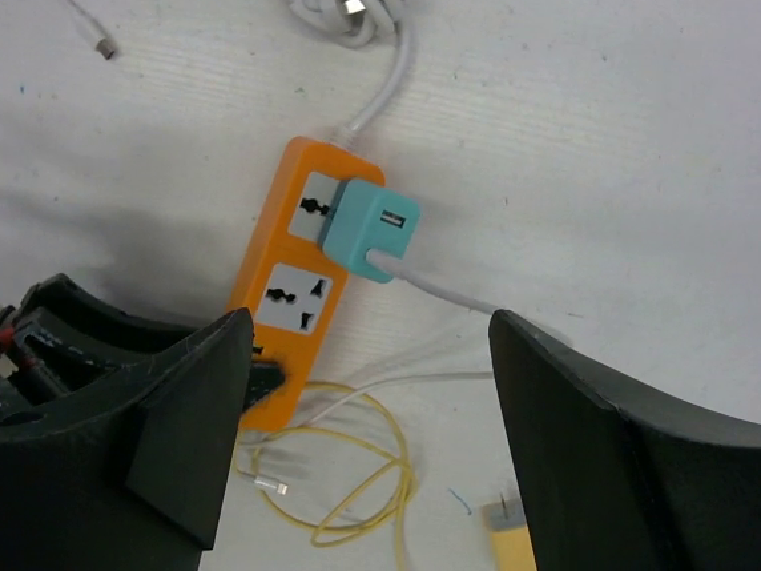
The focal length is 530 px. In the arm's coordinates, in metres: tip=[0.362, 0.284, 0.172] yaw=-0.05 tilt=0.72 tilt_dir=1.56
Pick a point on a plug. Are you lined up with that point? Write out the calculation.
Plug: at (374, 217)
Where the gripper would land, going straight down: (379, 272)
Error right in the image ≈ -0.002 m
Error up in the image ≈ 0.024 m
Image right, in the arm's axes = (cos(yaw), sin(yaw)) = (cos(-0.05), sin(-0.05)) = (0.999, -0.050)
Image up, in the arm's axes = (-sin(yaw), cos(yaw)) = (0.050, 0.999)
Move = error right * image right + error up * image up = -0.002 * (0.999, -0.050) + 0.024 * (0.050, 0.999) = (-0.001, 0.024) m
Target = tip + move = (0.362, 0.284) + (-0.001, 0.024) = (0.361, 0.308) m
Length of the move = sqrt((-0.001)^2 + 0.024^2) = 0.024 m
Lined up (within 0.02 m)? 0.024 >= 0.02, so no
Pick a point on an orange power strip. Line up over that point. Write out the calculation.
Orange power strip: at (289, 285)
Where the gripper would land, going straight down: (379, 272)
Error right in the image ≈ -0.046 m
Error up in the image ≈ -0.013 m
Image right, in the arm's axes = (cos(yaw), sin(yaw)) = (cos(-0.05), sin(-0.05)) = (0.999, -0.050)
Image up, in the arm's axes = (-sin(yaw), cos(yaw)) = (0.050, 0.999)
Move = error right * image right + error up * image up = -0.046 * (0.999, -0.050) + (-0.013) * (0.050, 0.999) = (-0.047, -0.011) m
Target = tip + move = (0.362, 0.284) + (-0.047, -0.011) = (0.315, 0.273) m
Length of the move = sqrt((-0.047)^2 + (-0.011)^2) = 0.048 m
Lined up before moving (within 0.02 m)? 0.048 >= 0.02, so no
